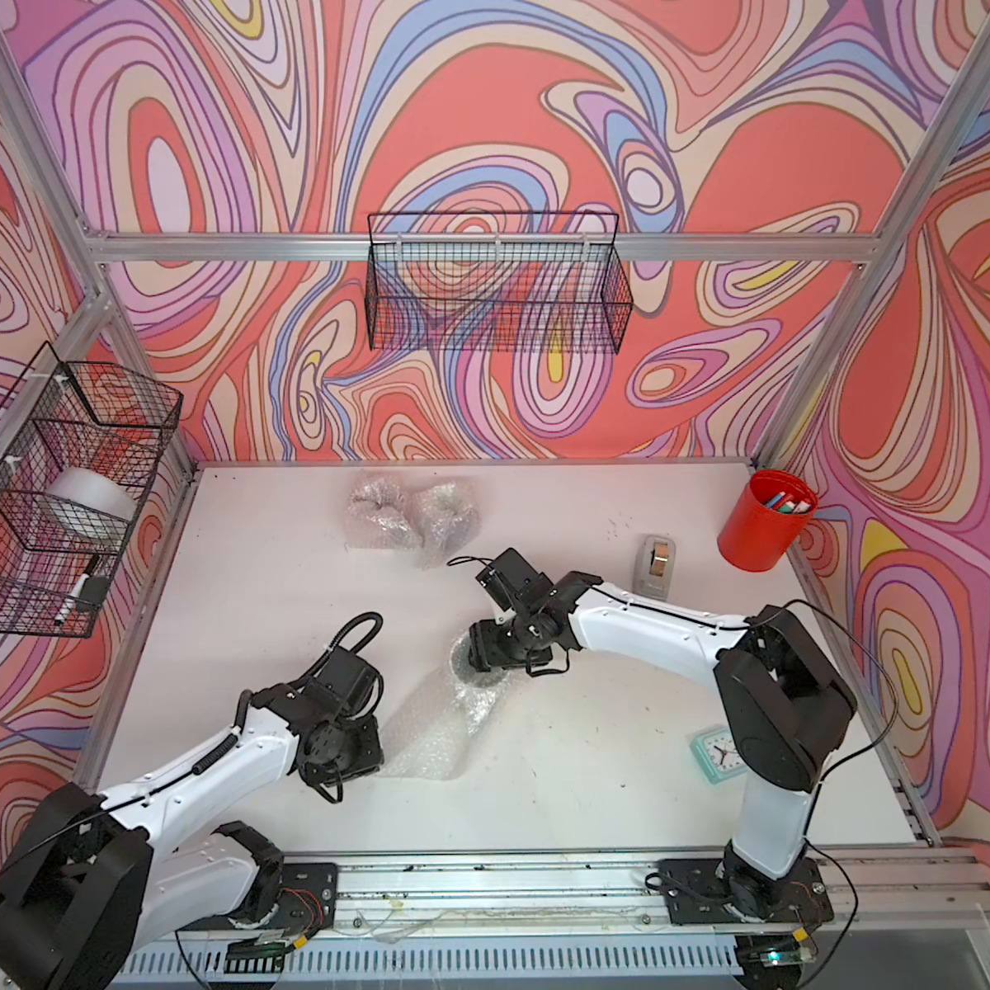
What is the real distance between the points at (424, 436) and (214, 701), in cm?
74.9
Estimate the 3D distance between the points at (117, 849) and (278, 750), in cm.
16.6
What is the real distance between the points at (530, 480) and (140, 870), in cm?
97.6
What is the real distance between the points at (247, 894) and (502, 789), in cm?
34.7
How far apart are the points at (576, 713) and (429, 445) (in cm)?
60.3
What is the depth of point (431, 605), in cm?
101.2
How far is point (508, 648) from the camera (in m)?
0.797
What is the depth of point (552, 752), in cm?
86.2
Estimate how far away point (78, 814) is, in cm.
43.1
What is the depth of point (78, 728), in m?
0.922
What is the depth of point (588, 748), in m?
0.870
